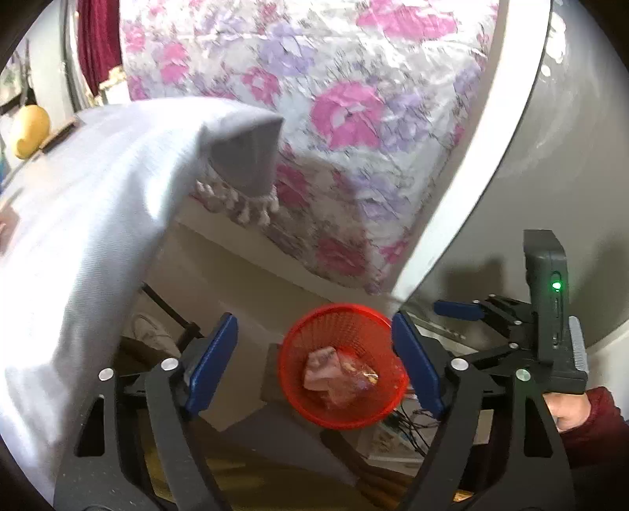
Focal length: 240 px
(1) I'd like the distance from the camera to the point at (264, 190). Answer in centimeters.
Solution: 29.6 centimeters
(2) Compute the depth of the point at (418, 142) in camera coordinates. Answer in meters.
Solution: 0.250 meters
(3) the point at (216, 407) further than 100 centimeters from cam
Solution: no
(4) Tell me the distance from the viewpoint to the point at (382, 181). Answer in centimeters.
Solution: 31.4 centimeters
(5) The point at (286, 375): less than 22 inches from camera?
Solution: yes
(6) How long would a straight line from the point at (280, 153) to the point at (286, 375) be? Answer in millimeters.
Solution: 367 millimeters
